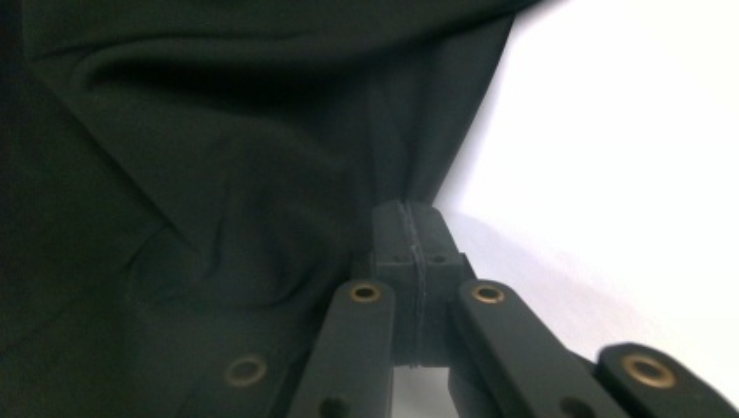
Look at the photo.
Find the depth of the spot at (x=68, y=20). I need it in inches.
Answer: The spot at (x=68, y=20) sits about 6.1 inches away.
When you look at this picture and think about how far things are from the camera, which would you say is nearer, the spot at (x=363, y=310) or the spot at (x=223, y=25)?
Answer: The spot at (x=363, y=310) is nearer.
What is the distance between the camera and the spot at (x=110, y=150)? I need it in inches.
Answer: About 5.2 inches.
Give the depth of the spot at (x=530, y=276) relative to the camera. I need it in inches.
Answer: Depth: 4.4 inches.
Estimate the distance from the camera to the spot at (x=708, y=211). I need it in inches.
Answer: Depth: 4.7 inches.
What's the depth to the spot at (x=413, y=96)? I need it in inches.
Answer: The spot at (x=413, y=96) sits about 5.2 inches away.
